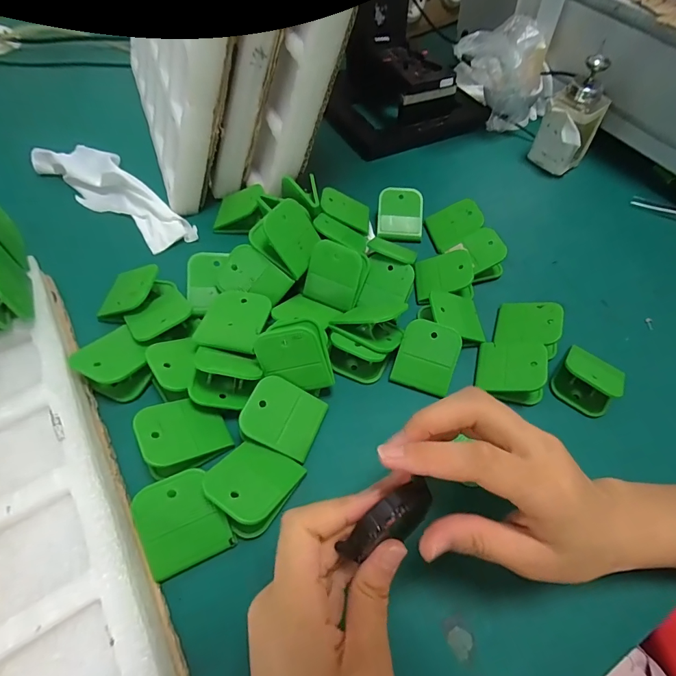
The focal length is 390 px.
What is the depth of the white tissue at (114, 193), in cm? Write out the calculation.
Endpoints: (36, 148), (172, 245)
Real span: about 17.4 cm
Span in the image = sqrt((172 - 36)^2 + (245 - 148)^2) = 167 px
Depth = focal length * real span / span in the image = 390 * 17.4 / 167 = 40.6 cm
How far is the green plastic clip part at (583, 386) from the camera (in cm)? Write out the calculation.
Endpoints: (562, 360), (622, 396)
Real span: about 5.7 cm
Span in the image = sqrt((622 - 562)^2 + (396 - 360)^2) = 70 px
Depth = focal length * real span / span in the image = 390 * 5.7 / 70 = 31.8 cm
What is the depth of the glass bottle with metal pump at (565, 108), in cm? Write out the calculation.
Endpoints: (603, 55), (545, 171)
Real span: about 15.3 cm
Span in the image = sqrt((603 - 545)^2 + (171 - 55)^2) = 130 px
Depth = focal length * real span / span in the image = 390 * 15.3 / 130 = 45.9 cm
